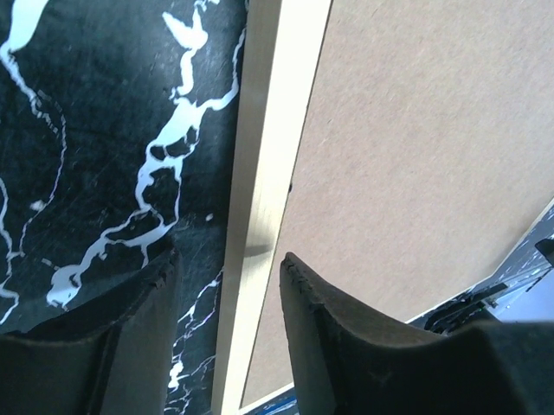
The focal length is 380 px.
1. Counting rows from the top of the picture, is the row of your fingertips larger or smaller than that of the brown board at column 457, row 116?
larger
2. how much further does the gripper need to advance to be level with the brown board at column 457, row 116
60 millimetres
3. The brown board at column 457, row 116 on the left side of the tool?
no
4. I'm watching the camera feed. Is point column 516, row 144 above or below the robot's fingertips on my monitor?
above
